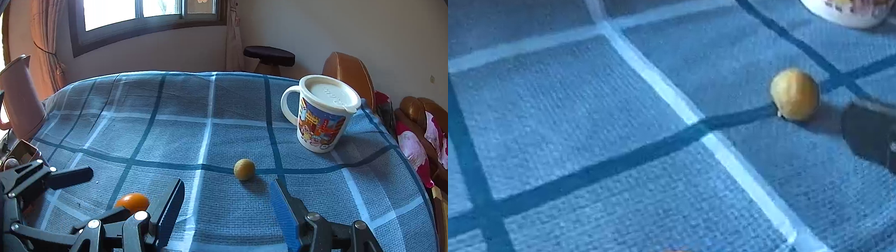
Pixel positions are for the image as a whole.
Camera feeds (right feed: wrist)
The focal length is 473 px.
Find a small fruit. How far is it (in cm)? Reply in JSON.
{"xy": [795, 94], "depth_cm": 22.0}
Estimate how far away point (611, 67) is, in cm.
25.7
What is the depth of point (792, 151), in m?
0.21
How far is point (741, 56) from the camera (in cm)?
27.1
